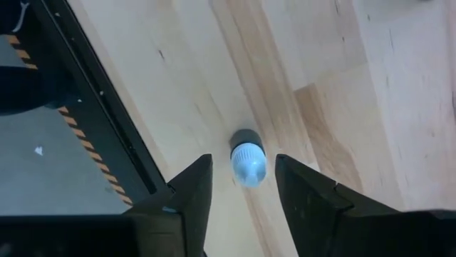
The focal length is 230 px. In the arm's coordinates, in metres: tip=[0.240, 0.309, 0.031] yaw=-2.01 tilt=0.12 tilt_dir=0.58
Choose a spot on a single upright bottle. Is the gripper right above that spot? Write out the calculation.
Single upright bottle: pixel (249, 164)
Where the gripper would land: (249, 167)
Gap right in the image ≈ -0.001 m
Gap up in the image ≈ 0.004 m
Image right, in the arm's axes = (cos(yaw), sin(yaw)) = (cos(-2.01), sin(-2.01)) = (-0.425, -0.905)
Image up, in the arm's axes = (-sin(yaw), cos(yaw)) = (0.905, -0.425)
Move = gap right * image right + gap up * image up = -0.001 * (-0.425, -0.905) + 0.004 * (0.905, -0.425) = (0.004, -0.001) m
New position = tip + move = (0.240, 0.309) + (0.004, -0.001) = (0.244, 0.308) m
Length of the move = sqrt(0.004^2 + (-0.001)^2) = 0.004 m
Lined up (within 0.02 m)? 0.004 < 0.02, so yes
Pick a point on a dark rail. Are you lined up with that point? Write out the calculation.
Dark rail: pixel (107, 107)
Where the gripper would land: (249, 167)
Gap right in the image ≈ -0.087 m
Gap up in the image ≈ 0.020 m
Image right, in the arm's axes = (cos(yaw), sin(yaw)) = (cos(-2.01), sin(-2.01)) = (-0.425, -0.905)
Image up, in the arm's axes = (-sin(yaw), cos(yaw)) = (0.905, -0.425)
Move = gap right * image right + gap up * image up = -0.087 * (-0.425, -0.905) + 0.020 * (0.905, -0.425) = (0.055, 0.070) m
New position = tip + move = (0.240, 0.309) + (0.055, 0.070) = (0.295, 0.379) m
Length of the move = sqrt(0.055^2 + 0.070^2) = 0.089 m
Lined up (within 0.02 m)? 0.089 >= 0.02, so no
